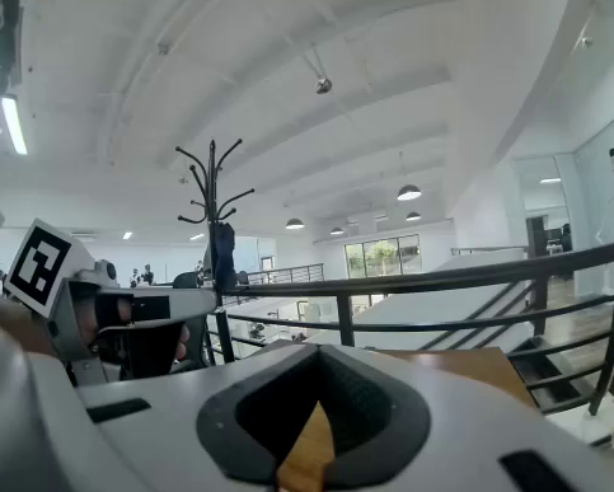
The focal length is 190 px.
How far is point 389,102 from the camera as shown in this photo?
2.823 m

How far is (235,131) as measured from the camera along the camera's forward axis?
3.377 m

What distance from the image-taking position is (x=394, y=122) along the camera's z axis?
129.66 inches

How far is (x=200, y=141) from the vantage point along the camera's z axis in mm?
3439

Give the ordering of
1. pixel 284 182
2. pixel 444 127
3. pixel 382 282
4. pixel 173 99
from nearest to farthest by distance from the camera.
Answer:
pixel 382 282 → pixel 173 99 → pixel 444 127 → pixel 284 182

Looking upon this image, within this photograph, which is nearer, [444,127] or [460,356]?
[460,356]

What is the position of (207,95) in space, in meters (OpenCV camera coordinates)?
(-1.635, -2.462, 2.517)

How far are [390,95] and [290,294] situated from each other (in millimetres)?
3629

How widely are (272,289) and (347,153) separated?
421.4cm

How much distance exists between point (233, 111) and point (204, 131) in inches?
30.94

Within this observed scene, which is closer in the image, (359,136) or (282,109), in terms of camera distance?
(282,109)

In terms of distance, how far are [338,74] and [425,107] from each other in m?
1.741

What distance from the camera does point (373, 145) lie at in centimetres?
400.0

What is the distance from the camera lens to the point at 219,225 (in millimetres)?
781

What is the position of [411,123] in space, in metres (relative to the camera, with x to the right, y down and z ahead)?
(2.092, -2.509, 3.248)

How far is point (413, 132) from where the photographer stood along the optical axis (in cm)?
348.3

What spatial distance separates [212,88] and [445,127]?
447.1 centimetres

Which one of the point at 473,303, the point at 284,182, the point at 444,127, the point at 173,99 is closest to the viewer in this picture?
the point at 473,303

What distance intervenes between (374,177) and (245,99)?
3.863 m

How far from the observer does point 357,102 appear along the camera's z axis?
2.900 m

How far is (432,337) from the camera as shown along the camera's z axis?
173.5 cm

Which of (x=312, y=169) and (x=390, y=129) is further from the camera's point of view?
(x=312, y=169)

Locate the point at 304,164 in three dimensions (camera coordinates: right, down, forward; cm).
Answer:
(-7.3, -208.1, 471.2)
